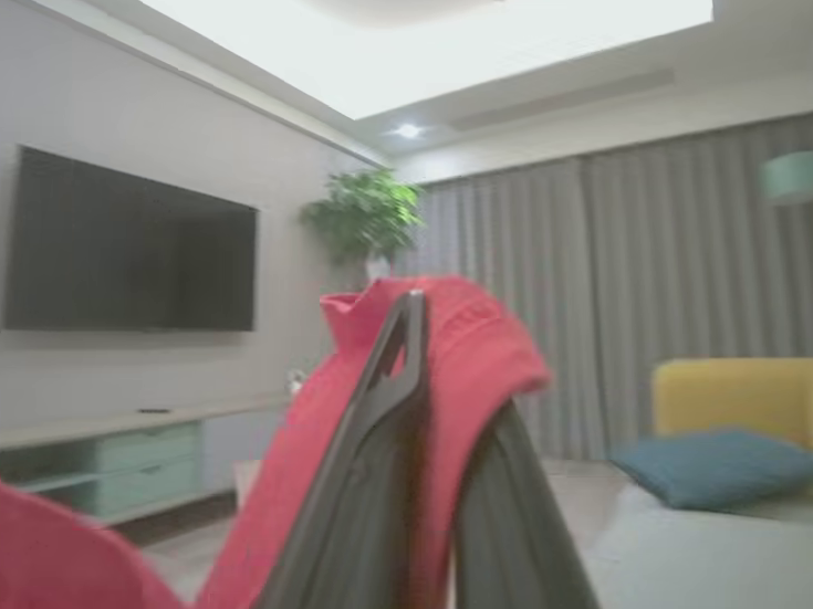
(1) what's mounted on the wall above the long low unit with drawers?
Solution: a big dark tv is on the wall above it.
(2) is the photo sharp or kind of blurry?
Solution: it's a bit blurry and soft overall.
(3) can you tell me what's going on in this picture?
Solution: a dark gripper is holding up a piece of red cloth in a living room with a wall-mounted screen, a leafy plant, long curtains and a sofa.
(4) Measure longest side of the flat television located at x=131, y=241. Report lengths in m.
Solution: 1.18 meters
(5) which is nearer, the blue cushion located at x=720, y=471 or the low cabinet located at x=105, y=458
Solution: The blue cushion
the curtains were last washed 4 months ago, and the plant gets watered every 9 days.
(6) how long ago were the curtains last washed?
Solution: they were last washed 4 months ago.
